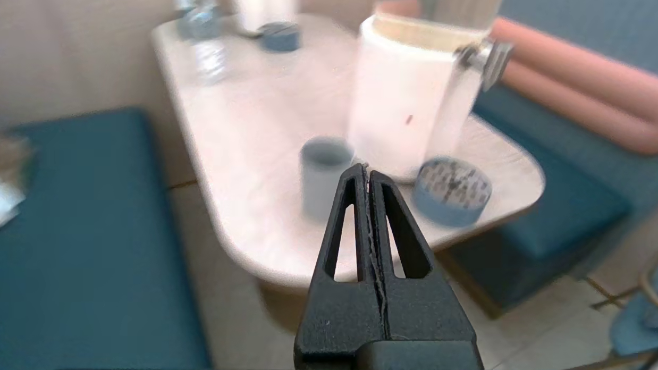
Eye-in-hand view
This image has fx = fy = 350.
- How far is the spot at <552, 51> from where the picture was taken? Reply in plain English.
- 48.2 inches from the camera.
- How far are the spot at <234, 51> and the cup located at <322, 173> from each other? Reply in plain English.
- ~29.8 inches
- How much distance separates the camera from the cup located at <322, 173>? Reply in plain English.
- The cup located at <322, 173> sits about 18.3 inches away.
- From this vantage point, how far off is the spot at <561, 310>? Reply in plain English.
- 52.1 inches.
